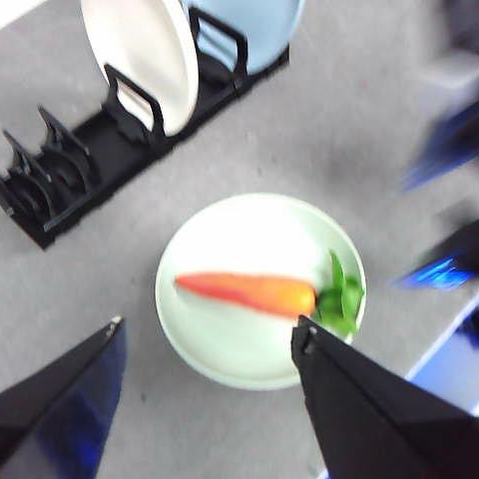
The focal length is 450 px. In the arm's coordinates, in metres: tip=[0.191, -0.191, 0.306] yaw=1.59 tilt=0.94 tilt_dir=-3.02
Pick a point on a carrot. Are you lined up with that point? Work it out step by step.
Carrot: pixel (275, 294)
Going straight down, the gripper lands at: (263, 463)
Gap right in the image ≈ 0.024 m
Gap up in the image ≈ 0.136 m
Image right, in the arm's axes = (cos(yaw), sin(yaw)) = (cos(1.59), sin(1.59)) = (-0.019, 1.000)
Image up, in the arm's axes = (-sin(yaw), cos(yaw)) = (-1.000, -0.019)
Move = gap right × image right + gap up × image up = 0.024 × (-0.019, 1.000) + 0.136 × (-1.000, -0.019) = (-0.136, 0.021) m
Target = tip + move = (0.191, -0.191) + (-0.136, 0.021) = (0.055, -0.170) m
Distance to move = √((-0.136)² + 0.021²) = 0.138 m
Lined up (within 0.02 m)? 0.138 ≥ 0.02, so no
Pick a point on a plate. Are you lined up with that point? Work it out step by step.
Plate: pixel (255, 234)
Going straight down, the gripper lands at: (263, 463)
Gap right in the image ≈ 0.008 m
Gap up in the image ≈ 0.223 m
Image right, in the arm's axes = (cos(yaw), sin(yaw)) = (cos(1.59), sin(1.59)) = (-0.019, 1.000)
Image up, in the arm's axes = (-sin(yaw), cos(yaw)) = (-1.000, -0.019)
Move = gap right × image right + gap up × image up = 0.008 × (-0.019, 1.000) + 0.223 × (-1.000, -0.019) = (-0.223, 0.004) m
Target = tip + move = (0.191, -0.191) + (-0.223, 0.004) = (-0.032, -0.187) m
Distance to move = √((-0.223)² + 0.004²) = 0.223 m
Lined up (within 0.02 m)? 0.223 ≥ 0.02, so no
